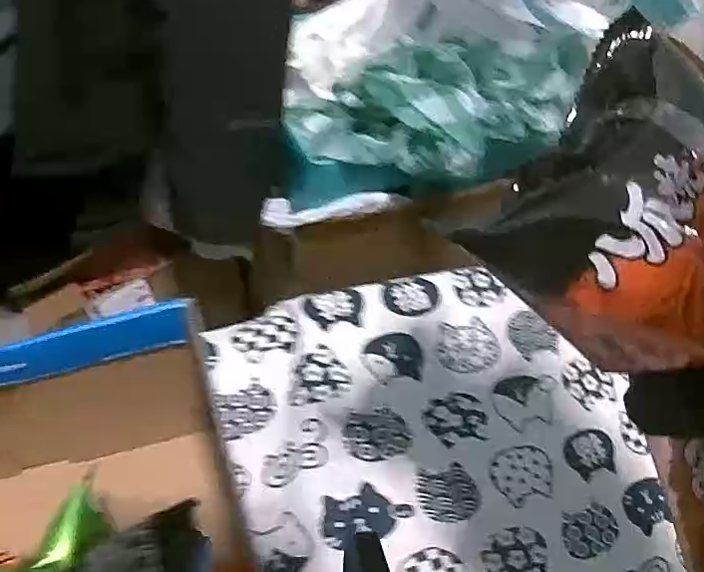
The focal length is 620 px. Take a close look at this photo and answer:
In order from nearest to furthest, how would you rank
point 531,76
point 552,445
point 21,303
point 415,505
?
point 415,505 < point 552,445 < point 531,76 < point 21,303

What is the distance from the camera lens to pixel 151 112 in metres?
0.578

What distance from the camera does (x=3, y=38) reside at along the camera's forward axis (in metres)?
0.460

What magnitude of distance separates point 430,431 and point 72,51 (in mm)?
445

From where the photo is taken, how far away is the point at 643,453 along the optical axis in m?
0.352

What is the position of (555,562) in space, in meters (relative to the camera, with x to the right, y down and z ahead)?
(0.116, 0.146, 0.298)

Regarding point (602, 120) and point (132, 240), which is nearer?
point (602, 120)

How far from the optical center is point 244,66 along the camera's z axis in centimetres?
42.6

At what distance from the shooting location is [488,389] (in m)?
0.365

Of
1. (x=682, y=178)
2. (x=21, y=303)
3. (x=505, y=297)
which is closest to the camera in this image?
(x=682, y=178)

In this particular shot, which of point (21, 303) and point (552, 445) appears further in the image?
point (21, 303)

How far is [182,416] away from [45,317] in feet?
1.650

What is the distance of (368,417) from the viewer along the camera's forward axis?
33.0 centimetres

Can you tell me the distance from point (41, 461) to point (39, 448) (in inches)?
0.64

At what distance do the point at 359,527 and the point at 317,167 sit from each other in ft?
0.990

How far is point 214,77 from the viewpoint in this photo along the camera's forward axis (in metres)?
0.420

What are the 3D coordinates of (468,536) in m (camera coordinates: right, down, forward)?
(0.064, 0.129, 0.298)

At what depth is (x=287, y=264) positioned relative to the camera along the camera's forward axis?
0.585 meters

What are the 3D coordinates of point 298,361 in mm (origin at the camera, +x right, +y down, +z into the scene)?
(-31, 43, 349)

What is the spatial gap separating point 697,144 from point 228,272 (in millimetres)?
653

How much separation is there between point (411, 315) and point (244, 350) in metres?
0.105

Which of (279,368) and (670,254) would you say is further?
(279,368)

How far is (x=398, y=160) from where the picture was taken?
19.59 inches
